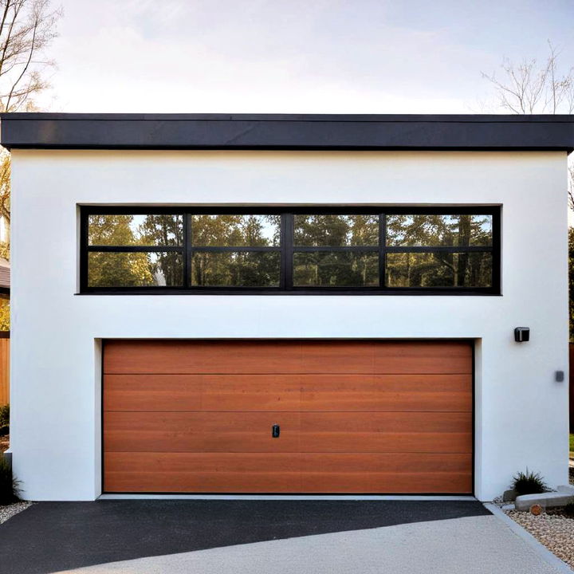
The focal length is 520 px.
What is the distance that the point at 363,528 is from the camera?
226 inches

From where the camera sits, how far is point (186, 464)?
6875mm

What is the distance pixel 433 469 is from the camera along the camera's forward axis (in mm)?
6855

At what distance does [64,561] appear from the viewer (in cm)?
498

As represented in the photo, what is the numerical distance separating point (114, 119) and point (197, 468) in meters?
4.67

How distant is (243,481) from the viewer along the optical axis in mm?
6875

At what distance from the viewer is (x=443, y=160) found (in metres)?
6.81

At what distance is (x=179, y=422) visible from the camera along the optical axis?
6898 mm

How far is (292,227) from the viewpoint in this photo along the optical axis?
6.96m

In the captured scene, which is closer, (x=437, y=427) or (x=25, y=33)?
(x=437, y=427)

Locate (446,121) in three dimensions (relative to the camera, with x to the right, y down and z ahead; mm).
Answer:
(2049, -2131, 6680)

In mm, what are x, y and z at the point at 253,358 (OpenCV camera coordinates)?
(-443, 956, 6945)

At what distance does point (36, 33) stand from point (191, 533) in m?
10.9

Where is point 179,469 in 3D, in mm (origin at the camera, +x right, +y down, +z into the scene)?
(-1422, 2426, 6875)

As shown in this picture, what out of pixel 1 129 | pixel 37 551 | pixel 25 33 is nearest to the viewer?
pixel 37 551

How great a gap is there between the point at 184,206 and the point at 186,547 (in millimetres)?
4088

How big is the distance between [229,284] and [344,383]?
2.02 metres

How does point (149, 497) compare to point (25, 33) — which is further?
point (25, 33)

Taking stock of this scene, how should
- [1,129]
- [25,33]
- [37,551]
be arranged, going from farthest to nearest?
[25,33] > [1,129] > [37,551]

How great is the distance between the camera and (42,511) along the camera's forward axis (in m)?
6.32

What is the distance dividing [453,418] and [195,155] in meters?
4.87

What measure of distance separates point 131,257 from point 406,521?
4.76 metres

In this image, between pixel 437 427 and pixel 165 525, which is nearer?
pixel 165 525
